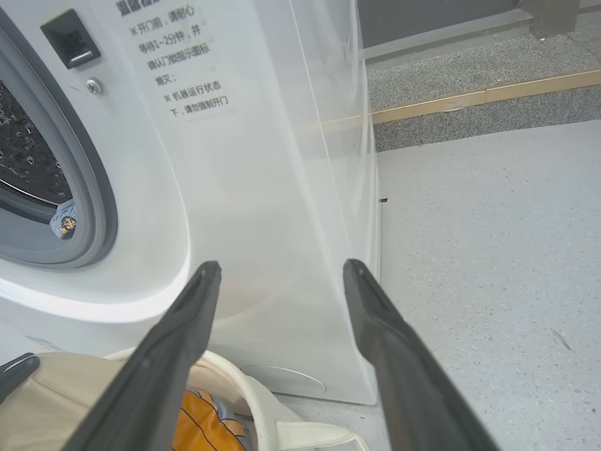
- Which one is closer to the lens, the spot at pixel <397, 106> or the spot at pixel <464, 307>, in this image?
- the spot at pixel <464, 307>
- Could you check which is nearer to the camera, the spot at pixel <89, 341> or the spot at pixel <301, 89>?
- the spot at pixel <301, 89>
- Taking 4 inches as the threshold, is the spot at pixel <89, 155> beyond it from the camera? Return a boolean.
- true
